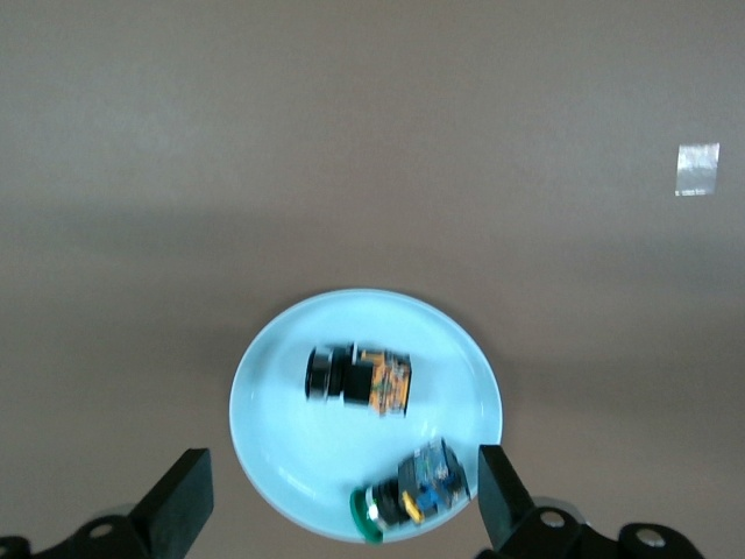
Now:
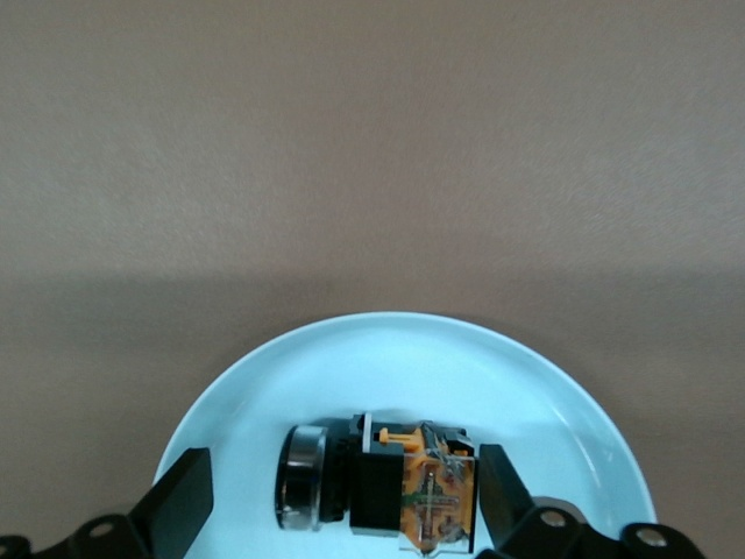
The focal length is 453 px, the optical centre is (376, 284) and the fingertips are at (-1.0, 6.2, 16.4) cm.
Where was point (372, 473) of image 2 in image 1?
[356, 372]
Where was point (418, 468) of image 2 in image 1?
[380, 372]
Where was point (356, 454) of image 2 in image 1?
[348, 365]
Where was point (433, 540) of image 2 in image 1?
[386, 407]
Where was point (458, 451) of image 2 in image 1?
[402, 364]
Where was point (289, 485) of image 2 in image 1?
[313, 376]
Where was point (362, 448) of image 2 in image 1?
[352, 362]
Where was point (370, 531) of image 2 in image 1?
[354, 401]
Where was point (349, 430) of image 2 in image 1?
[345, 351]
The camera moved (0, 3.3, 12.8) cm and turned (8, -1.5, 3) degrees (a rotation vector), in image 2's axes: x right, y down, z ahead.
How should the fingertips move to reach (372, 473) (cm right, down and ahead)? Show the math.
Match in image 1: (356, 372)
Lens distortion: small
Corrected for the turn = (356, 372) rotated by (-8, 1.5, -3) degrees = (374, 440)
Shift in y = 440 − 473 = -33 px
Pixels from centre = 440 − 284 = 156 px
Depth = (focal length × move down − pixels from centre × move ahead) ÷ shift = (453 × 3.3 − 156 × 12.8) ÷ (-33) = (1494.9 − 1996.8) ÷ (-33) = -501.9 ÷ (-33) = 15.2 cm
Right of the camera = (x − centre x) × depth ÷ focal length = (372 − 376) × 15.2 ÷ 453 = -0.1 cm
Down from the camera = (y − centre y) × depth ÷ focal length = (473 − 284) × 15.2 ÷ 453 = 6.3 cm
From the fingertips = (right, down, depth) − fingertips = (-0.1, 6.3, 15.2) − (-1.0, 6.2, 16.4) = (0.9, 0.1, -1.2) cm
If I closed now, would that point be between the fingertips? yes
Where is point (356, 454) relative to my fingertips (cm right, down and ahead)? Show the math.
Match in image 1: (348, 365)
Lens distortion: small, but the point shifts too little to triangulate reliably
Estimated depth ≈ 14.9 cm
Right of the camera = (x − centre x) × depth ÷ focal length = (356 − 376) × 14.9 ÷ 453 = -0.7 cm
Down from the camera = (y − centre y) × depth ÷ focal length = (454 − 284) × 14.9 ÷ 453 = 5.6 cm
From the fingertips = (right, down, depth) − fingertips = (-0.7, 5.6, 14.9) − (-1.0, 6.2, 16.4) = (0.3, -0.6, -1.5) cm
If I closed now, would that point be between the fingertips? yes
